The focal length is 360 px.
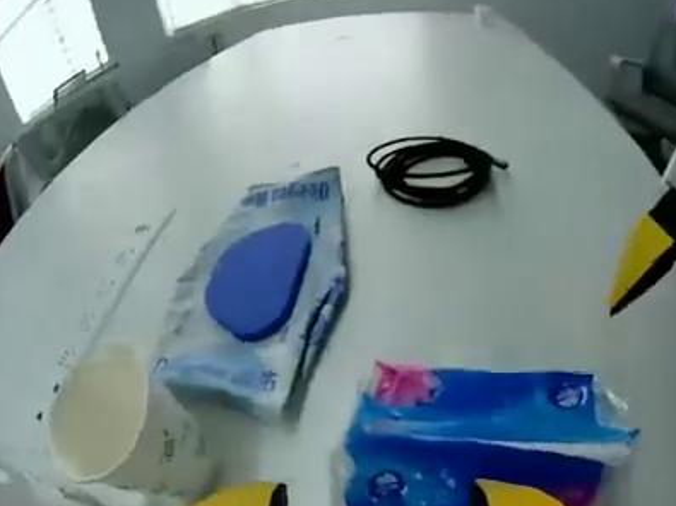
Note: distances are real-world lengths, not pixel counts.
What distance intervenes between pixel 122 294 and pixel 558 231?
16.33 inches

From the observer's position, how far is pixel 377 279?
0.265 meters

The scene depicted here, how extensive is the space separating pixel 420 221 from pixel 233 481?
0.793ft

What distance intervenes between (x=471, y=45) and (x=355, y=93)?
41.9 centimetres

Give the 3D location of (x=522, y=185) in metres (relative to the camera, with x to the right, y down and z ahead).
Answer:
(0.174, -0.071, 0.315)

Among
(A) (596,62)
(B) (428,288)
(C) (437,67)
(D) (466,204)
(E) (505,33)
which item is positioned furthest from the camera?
(A) (596,62)

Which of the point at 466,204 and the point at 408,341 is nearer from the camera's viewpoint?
the point at 408,341

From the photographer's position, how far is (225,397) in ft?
0.679

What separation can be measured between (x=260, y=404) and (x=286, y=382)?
0.81 inches

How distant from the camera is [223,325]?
245 mm

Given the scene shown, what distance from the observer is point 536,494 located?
0.249 ft

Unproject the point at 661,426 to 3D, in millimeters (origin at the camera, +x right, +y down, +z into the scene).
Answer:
(194, 98, 136)

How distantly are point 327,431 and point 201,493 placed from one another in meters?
0.086

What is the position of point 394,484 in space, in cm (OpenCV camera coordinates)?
(2.2, 9.9, 13.3)

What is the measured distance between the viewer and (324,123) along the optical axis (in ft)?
1.595

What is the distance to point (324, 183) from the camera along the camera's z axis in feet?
1.090

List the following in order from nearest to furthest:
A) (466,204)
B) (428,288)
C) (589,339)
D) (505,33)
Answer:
(589,339)
(428,288)
(466,204)
(505,33)

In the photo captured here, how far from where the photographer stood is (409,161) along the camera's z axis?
366 mm

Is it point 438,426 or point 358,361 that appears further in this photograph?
point 358,361

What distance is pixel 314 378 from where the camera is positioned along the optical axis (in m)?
0.218

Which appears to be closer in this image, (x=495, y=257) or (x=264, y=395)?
(x=264, y=395)

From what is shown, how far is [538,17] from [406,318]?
214.0cm

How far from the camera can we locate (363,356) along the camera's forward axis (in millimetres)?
222
